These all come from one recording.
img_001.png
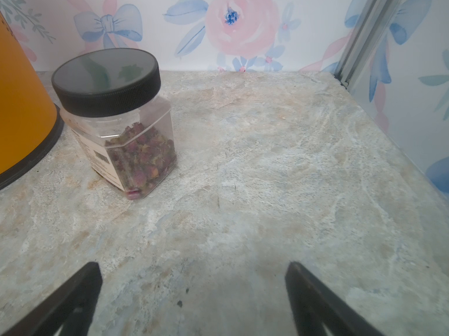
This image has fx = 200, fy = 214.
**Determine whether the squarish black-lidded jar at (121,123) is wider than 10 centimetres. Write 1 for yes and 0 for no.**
0

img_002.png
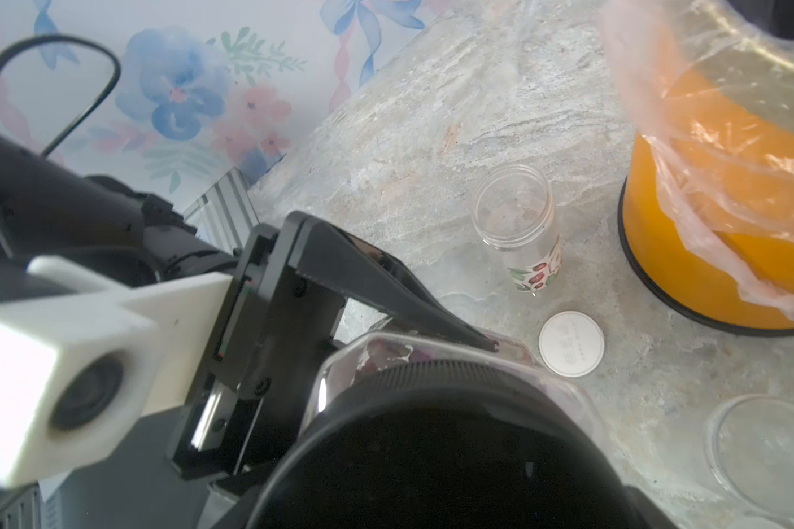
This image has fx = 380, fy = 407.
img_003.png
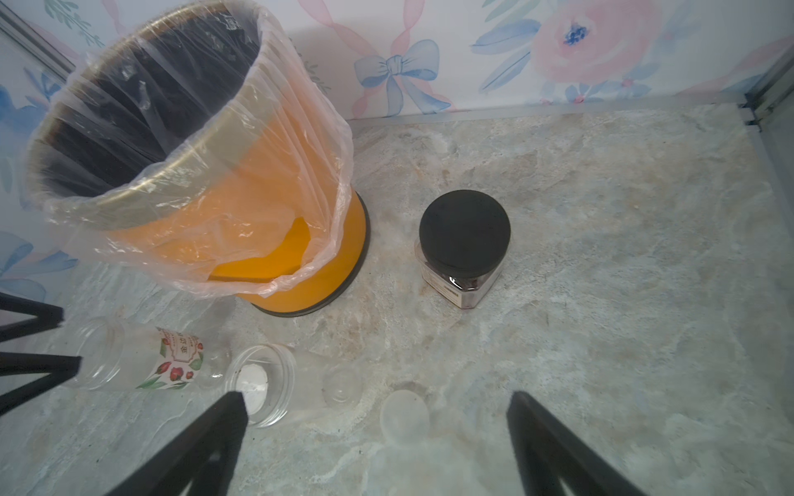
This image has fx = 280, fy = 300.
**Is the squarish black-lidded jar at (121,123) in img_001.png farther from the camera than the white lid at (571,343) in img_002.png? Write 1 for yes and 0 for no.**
0

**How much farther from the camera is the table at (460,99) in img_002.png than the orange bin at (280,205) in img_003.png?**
30.6 centimetres

